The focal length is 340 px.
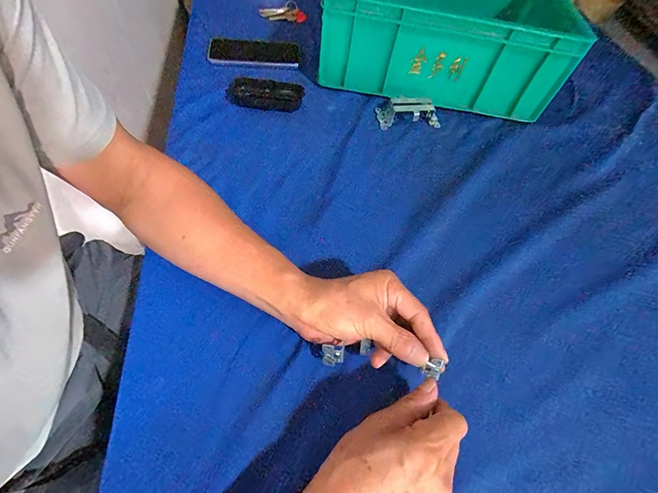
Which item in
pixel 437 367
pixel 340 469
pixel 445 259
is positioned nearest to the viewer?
pixel 340 469

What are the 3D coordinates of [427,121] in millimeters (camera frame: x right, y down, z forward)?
(169, -214, 581)

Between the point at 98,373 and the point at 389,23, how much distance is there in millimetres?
614

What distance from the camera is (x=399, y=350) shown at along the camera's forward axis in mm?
296

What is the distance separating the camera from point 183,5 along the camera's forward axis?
52.97 inches

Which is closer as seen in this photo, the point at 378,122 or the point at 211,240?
the point at 211,240

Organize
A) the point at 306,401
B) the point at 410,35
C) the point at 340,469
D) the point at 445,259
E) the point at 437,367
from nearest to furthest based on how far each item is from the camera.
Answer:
the point at 340,469, the point at 437,367, the point at 306,401, the point at 410,35, the point at 445,259

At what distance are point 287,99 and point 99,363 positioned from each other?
0.47m

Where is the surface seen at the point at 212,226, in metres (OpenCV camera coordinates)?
(-0.117, -0.020, 0.343)

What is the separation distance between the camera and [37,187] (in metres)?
0.26

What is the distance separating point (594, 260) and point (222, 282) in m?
0.51

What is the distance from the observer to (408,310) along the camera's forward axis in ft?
0.99

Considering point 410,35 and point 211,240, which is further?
point 410,35

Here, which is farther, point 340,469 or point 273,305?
point 273,305

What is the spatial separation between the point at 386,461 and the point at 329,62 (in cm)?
57.3

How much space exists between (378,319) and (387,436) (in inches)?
3.45

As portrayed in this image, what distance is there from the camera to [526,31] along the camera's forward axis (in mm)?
485

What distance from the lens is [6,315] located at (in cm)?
25.9

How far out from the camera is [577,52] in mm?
497

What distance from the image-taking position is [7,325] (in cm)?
26.1

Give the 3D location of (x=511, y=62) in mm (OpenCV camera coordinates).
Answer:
(302, -303, 562)

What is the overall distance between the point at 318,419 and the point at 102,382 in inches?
9.99

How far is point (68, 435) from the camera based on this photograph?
354 millimetres
